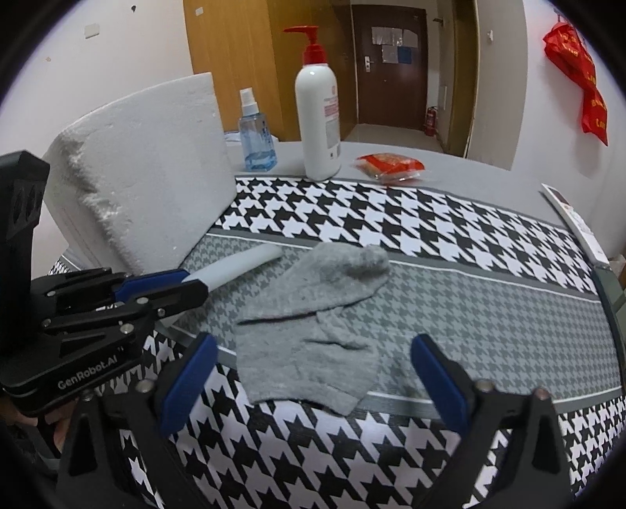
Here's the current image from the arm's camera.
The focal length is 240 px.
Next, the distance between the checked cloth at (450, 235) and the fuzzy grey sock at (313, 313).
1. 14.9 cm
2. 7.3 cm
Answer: 1
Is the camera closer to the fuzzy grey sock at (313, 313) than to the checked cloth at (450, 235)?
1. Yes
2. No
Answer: 1
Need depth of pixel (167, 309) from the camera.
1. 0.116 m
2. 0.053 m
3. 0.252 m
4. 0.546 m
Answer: 1
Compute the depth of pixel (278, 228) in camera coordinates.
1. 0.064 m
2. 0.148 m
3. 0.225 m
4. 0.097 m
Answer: 3
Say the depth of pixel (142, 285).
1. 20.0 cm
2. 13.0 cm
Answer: 2
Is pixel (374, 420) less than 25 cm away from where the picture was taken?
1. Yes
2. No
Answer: 1
